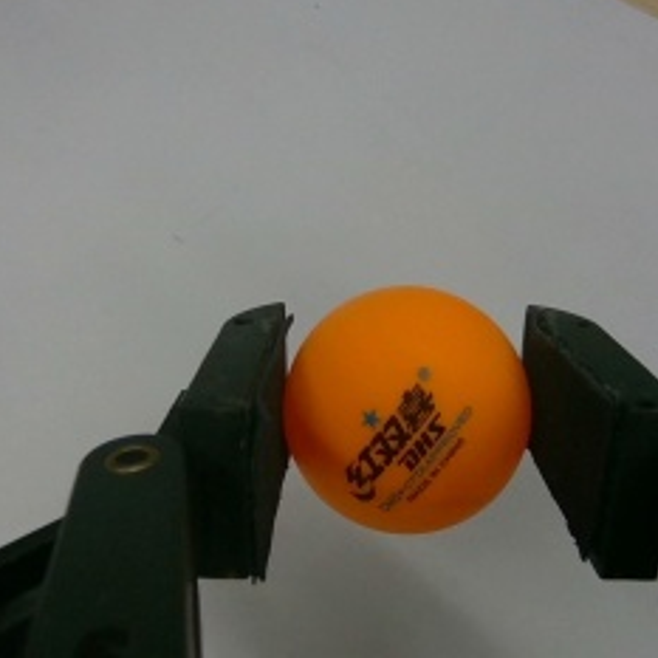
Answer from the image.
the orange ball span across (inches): 1.4
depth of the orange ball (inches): 3.0
